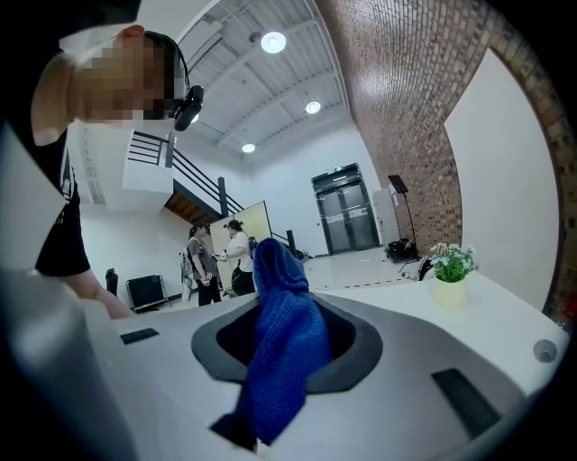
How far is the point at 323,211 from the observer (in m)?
5.38

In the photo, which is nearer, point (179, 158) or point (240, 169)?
point (179, 158)

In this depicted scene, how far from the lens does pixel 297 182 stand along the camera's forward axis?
5755 millimetres

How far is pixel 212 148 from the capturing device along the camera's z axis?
5.09 metres

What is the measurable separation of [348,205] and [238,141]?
5.89 metres

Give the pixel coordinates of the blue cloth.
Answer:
(288,360)

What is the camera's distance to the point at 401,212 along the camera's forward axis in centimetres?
281.8

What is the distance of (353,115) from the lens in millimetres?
4069

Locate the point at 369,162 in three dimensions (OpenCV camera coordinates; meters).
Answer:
(3.009, -2.430, 4.391)

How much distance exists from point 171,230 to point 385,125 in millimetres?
6088

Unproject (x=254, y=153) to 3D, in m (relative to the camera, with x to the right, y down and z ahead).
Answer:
(-1.838, -3.989, 6.717)

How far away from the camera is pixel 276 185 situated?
6.19m

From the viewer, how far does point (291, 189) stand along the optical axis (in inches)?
230.92

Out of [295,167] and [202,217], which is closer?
[202,217]

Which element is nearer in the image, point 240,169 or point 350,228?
point 350,228

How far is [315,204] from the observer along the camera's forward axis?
5442mm

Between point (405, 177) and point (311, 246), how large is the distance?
13.473 ft

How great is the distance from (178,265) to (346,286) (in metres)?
4.45
